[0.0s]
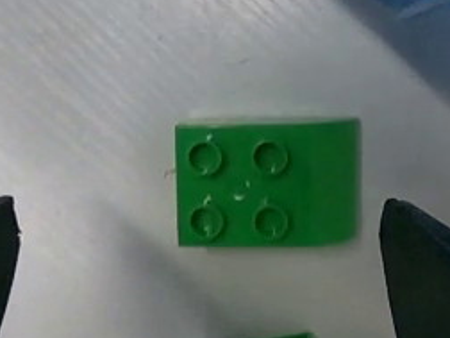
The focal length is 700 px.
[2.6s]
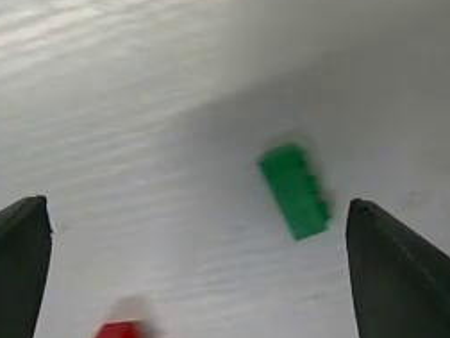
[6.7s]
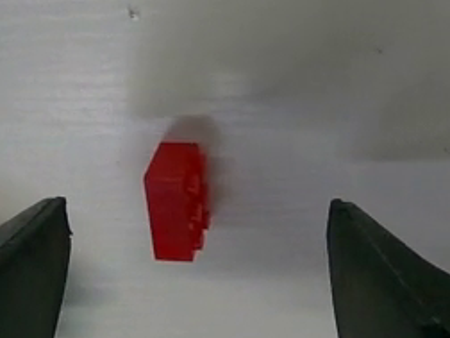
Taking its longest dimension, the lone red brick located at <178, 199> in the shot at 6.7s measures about 2.8 cm.
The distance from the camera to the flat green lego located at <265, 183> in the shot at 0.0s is 17.6 cm.
